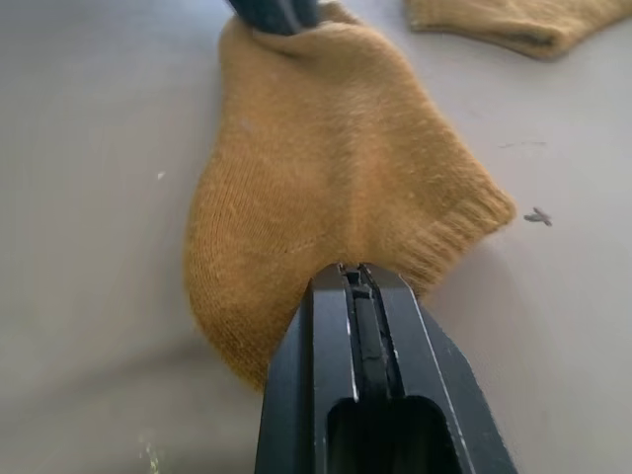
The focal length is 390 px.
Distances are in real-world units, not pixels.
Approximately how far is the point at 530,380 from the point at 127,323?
0.099 meters

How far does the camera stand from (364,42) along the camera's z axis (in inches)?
5.44

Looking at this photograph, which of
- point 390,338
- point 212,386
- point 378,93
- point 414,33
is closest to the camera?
point 390,338

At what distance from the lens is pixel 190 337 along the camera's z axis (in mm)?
92

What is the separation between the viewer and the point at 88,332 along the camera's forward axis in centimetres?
9.5

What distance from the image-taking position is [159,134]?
13.2cm

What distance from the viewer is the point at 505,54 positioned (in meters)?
0.178

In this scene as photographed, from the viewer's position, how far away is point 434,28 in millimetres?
186

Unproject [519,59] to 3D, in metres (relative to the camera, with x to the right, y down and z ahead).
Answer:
(0.097, -0.081, 0.176)

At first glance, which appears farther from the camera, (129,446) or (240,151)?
(240,151)

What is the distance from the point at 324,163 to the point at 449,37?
0.115 metres

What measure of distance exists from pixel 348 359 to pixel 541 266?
3.09 inches

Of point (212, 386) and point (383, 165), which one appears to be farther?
point (383, 165)

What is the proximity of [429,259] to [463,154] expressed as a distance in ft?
0.118

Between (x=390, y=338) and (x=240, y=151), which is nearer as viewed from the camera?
(x=390, y=338)

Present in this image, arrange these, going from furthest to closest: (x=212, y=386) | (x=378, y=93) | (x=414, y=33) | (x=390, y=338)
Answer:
(x=414, y=33) → (x=378, y=93) → (x=212, y=386) → (x=390, y=338)

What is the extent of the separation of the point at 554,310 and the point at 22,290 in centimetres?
14.1

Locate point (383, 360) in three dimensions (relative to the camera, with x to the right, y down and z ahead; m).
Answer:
(0.012, 0.020, 0.063)

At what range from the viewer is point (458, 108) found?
0.493 feet

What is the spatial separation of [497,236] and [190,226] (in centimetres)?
8.5

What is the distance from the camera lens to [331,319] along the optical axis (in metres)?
0.069

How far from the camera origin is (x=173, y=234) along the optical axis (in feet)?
0.347

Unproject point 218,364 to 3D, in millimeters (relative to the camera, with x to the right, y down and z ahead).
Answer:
(-21, 30, 90)
